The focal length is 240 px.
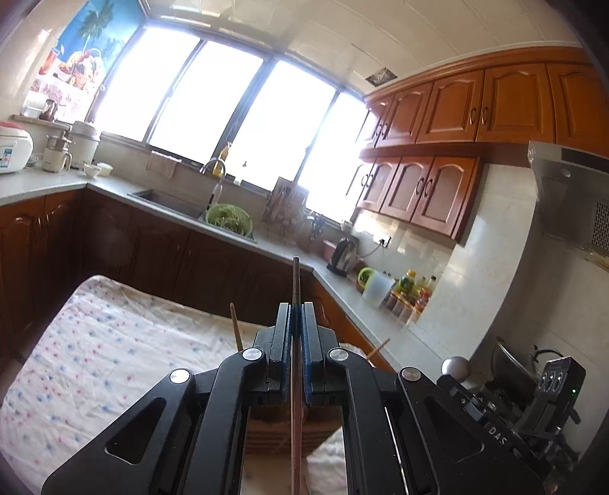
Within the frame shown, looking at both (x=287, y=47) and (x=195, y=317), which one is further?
(x=287, y=47)

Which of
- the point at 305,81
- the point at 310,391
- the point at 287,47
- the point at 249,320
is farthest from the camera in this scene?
the point at 305,81

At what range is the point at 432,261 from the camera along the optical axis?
4.142ft

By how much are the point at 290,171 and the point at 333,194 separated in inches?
17.46

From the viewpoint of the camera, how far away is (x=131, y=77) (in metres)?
1.223

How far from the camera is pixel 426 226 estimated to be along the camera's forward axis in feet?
3.487

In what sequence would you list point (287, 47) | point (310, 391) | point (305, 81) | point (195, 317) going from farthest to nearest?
1. point (305, 81)
2. point (287, 47)
3. point (195, 317)
4. point (310, 391)

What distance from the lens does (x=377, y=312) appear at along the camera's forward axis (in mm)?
1053

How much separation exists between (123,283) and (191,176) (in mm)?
884

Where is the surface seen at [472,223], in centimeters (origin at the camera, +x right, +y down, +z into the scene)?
(76.1, -11.0, 86.6)

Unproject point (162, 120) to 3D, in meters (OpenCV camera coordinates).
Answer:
(-1.164, -1.059, 1.488)

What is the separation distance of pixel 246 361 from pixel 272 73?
7.322 ft

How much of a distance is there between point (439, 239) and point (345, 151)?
119.1 cm

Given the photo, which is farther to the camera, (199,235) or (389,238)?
(389,238)

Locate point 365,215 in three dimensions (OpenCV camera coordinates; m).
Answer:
(0.555, -0.294, 2.104)

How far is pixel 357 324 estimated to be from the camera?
2.864ft

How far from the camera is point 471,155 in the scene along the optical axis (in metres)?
0.866

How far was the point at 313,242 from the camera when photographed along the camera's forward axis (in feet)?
5.765

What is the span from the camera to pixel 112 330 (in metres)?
0.316

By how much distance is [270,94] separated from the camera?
170.3 cm

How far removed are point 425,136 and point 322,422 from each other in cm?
132.7

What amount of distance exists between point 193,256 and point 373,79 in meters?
1.860

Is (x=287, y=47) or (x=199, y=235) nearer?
(x=199, y=235)
